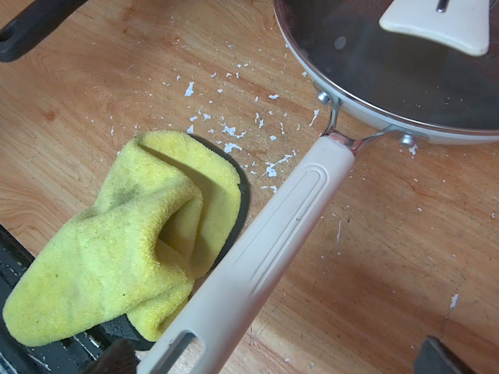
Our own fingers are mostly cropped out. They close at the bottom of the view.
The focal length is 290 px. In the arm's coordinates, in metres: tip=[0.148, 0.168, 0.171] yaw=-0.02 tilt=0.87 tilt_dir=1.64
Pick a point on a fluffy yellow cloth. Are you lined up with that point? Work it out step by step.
Fluffy yellow cloth: pixel (126, 244)
Where the gripper would land if it went straight down: (299, 333)
Offset right in the image: about -0.124 m
Offset up in the image: about 0.057 m
Image right, in the arm's axes = (cos(yaw), sin(yaw)) = (cos(-0.02), sin(-0.02)) = (1.000, -0.020)
Image up, in the arm's axes = (-sin(yaw), cos(yaw)) = (0.020, 1.000)
Move = offset right * image right + offset up * image up = -0.124 * (1.000, -0.020) + 0.057 * (0.020, 1.000) = (-0.123, 0.059) m
Target = tip + move = (0.148, 0.168) + (-0.123, 0.059) = (0.025, 0.227) m
Distance to move = sqrt((-0.123)^2 + 0.059^2) = 0.136 m
Lined up (within 0.02 m)? 0.136 >= 0.02, so no
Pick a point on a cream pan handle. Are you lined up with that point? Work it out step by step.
Cream pan handle: pixel (252, 257)
Where the gripper would land if it went straight down: (299, 333)
Offset right in the image: about -0.019 m
Offset up in the image: about 0.038 m
Image right, in the arm's axes = (cos(yaw), sin(yaw)) = (cos(-0.02), sin(-0.02)) = (1.000, -0.020)
Image up, in the arm's axes = (-sin(yaw), cos(yaw)) = (0.020, 1.000)
Move = offset right * image right + offset up * image up = -0.019 * (1.000, -0.020) + 0.038 * (0.020, 1.000) = (-0.018, 0.038) m
Target = tip + move = (0.148, 0.168) + (-0.018, 0.038) = (0.130, 0.206) m
Distance to move = sqrt((-0.018)^2 + 0.038^2) = 0.042 m
Lined up (within 0.02 m)? 0.042 >= 0.02, so no
